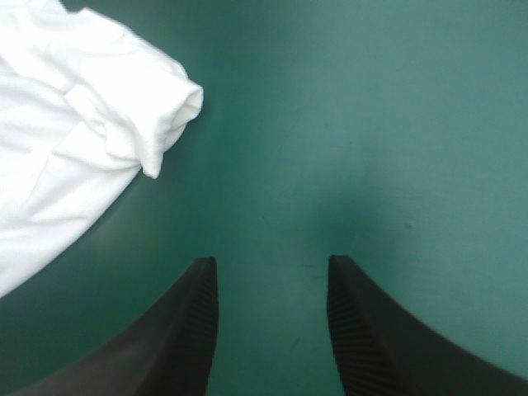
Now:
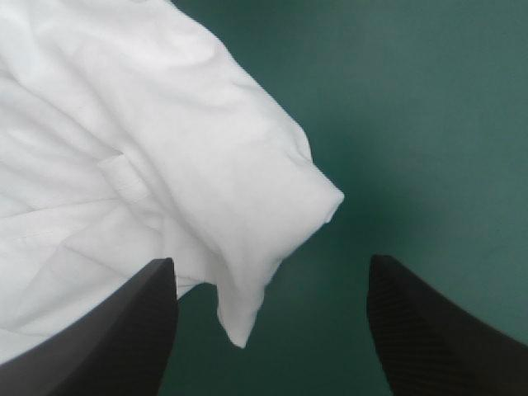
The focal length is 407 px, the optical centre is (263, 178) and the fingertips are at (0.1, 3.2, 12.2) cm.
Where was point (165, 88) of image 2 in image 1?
[94, 51]
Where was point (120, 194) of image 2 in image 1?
[78, 112]
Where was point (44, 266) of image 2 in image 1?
[41, 171]
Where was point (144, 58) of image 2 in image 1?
[83, 41]
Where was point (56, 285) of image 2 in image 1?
[50, 181]
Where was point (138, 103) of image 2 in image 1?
[80, 60]
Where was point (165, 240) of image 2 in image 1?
[108, 139]
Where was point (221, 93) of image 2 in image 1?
[125, 48]
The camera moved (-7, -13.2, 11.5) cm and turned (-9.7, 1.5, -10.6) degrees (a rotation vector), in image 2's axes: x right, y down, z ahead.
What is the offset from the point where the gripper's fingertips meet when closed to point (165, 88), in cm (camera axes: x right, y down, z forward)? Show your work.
Same point in image 1: (94, 51)
Lens distortion: small
Without the rotation = (94, 51) rotated by (9.7, -1.5, 10.6) degrees = (103, -65)
Parallax in y = -65 − 88 = -153 px
Pixels from centre = -65 − 178 = -243 px
Depth = (focal length × move down − pixels from centre × move ahead) ÷ parallax = (407 × (-13.2) − (-243) × 11.5) ÷ (-153) = (-5372.4 − (-2794.5)) ÷ (-153) = -2577.9 ÷ (-153) = 16.8 cm
Right of the camera = (x − centre x) × depth ÷ focal length = (165 − 263) × 16.8 ÷ 407 = -4.0 cm
Down from the camera = (y − centre y) × depth ÷ focal length = (88 − 178) × 16.8 ÷ 407 = -3.7 cm
From the fingertips = (right, down, depth) − fingertips = (-4.0, -3.7, 16.8) − (0.1, 3.2, 12.2) = (-4.1, -6.9, 4.6) cm
Between the fingers? no
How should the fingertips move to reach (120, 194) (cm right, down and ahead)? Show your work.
Same point in image 1: (78, 112)
Lens distortion: small
Without the rotation = (78, 112) rotated by (9.7, -1.5, 10.6) degrees = (78, 1)
Parallax in y = 1 − 194 = -193 px
Pixels from centre = 1 − 178 = -177 px
Depth = (focal length × move down − pixels from centre × move ahead) ÷ parallax = (407 × (-13.2) − (-177) × 11.5) ÷ (-193) = (-5372.4 − (-2035.5)) ÷ (-193) = -3336.9 ÷ (-193) = 17.3 cm
Right of the camera = (x − centre x) × depth ÷ focal length = (120 − 263) × 17.3 ÷ 407 = -6.1 cm
Down from the camera = (y − centre y) × depth ÷ focal length = (194 − 178) × 17.3 ÷ 407 = 0.7 cm
From the fingertips = (right, down, depth) − fingertips = (-6.1, 0.7, 17.3) − (0.1, 3.2, 12.2) = (-6.2, -2.5, 5.1) cm
Between the fingers? no
